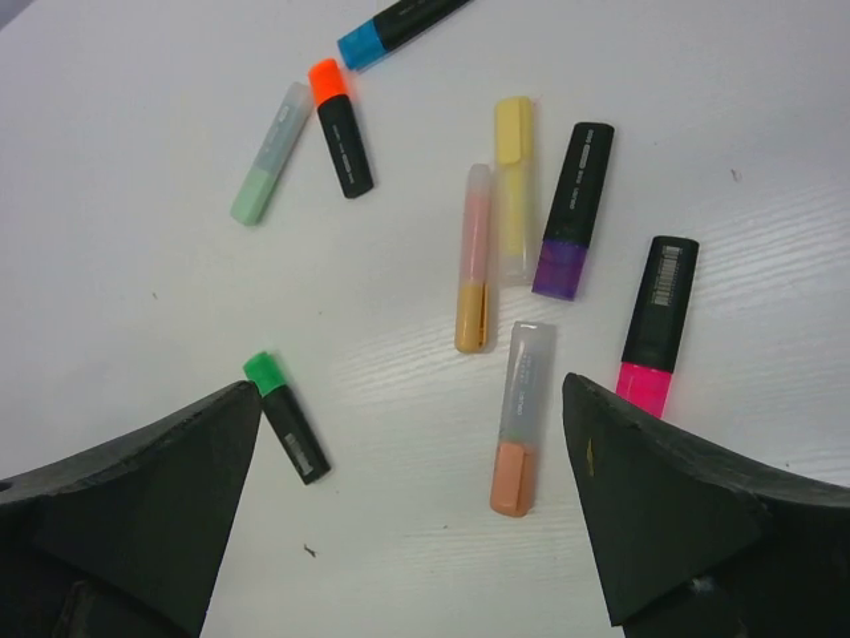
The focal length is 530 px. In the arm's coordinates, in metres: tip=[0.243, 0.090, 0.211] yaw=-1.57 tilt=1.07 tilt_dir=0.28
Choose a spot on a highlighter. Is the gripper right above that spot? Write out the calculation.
Highlighter: at (654, 339)
Spot straight below the gripper: (560, 390)
Gap right in the picture ~ 0.055 m
Gap up in the picture ~ 0.026 m
Picture right, in the arm's axes = (cos(yaw), sin(yaw)) = (cos(-1.57), sin(-1.57)) = (0.001, -1.000)
Picture up, in the arm's axes = (-sin(yaw), cos(yaw)) = (1.000, 0.001)
Move = gap right * picture right + gap up * picture up = 0.055 * (0.001, -1.000) + 0.026 * (1.000, 0.001) = (0.026, -0.055) m
Target = tip + move = (0.243, 0.090) + (0.026, -0.055) = (0.269, 0.035) m
Length of the move = sqrt(0.026**2 + (-0.055)**2) = 0.061 m
Lined up (within 0.02 m)? 0.061 >= 0.02, so no
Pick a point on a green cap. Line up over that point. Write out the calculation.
Green cap: at (260, 368)
Spot straight below the gripper: (560, 390)
Gap right in the picture ~ -0.222 m
Gap up in the picture ~ 0.018 m
Picture right, in the arm's axes = (cos(yaw), sin(yaw)) = (cos(-1.57), sin(-1.57)) = (0.001, -1.000)
Picture up, in the arm's axes = (-sin(yaw), cos(yaw)) = (1.000, 0.001)
Move = gap right * picture right + gap up * picture up = -0.222 * (0.001, -1.000) + 0.018 * (1.000, 0.001) = (0.018, 0.222) m
Target = tip + move = (0.243, 0.090) + (0.018, 0.222) = (0.261, 0.312) m
Length of the move = sqrt(0.018**2 + 0.222**2) = 0.223 m
Lined up before the move (within 0.02 m)? 0.223 >= 0.02, so no
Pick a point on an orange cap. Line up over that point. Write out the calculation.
Orange cap: at (326, 76)
Spot straight below the gripper: (560, 390)
Gap right in the picture ~ -0.155 m
Gap up in the picture ~ 0.230 m
Picture right, in the arm's axes = (cos(yaw), sin(yaw)) = (cos(-1.57), sin(-1.57)) = (0.001, -1.000)
Picture up, in the arm's axes = (-sin(yaw), cos(yaw)) = (1.000, 0.001)
Move = gap right * picture right + gap up * picture up = -0.155 * (0.001, -1.000) + 0.230 * (1.000, 0.001) = (0.230, 0.155) m
Target = tip + move = (0.243, 0.090) + (0.230, 0.155) = (0.473, 0.245) m
Length of the move = sqrt(0.230**2 + 0.155**2) = 0.277 m
Lined up before the move (within 0.02 m)? 0.277 >= 0.02, so no
